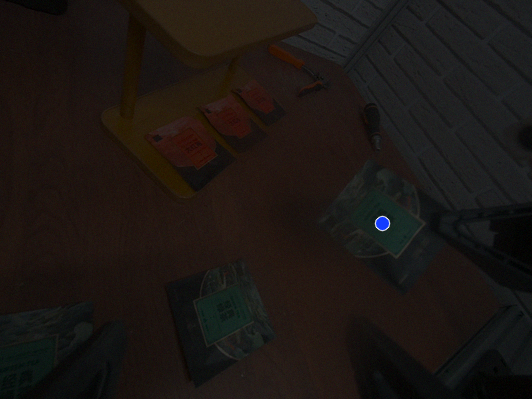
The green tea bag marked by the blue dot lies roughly 166 mm from the fingertips.
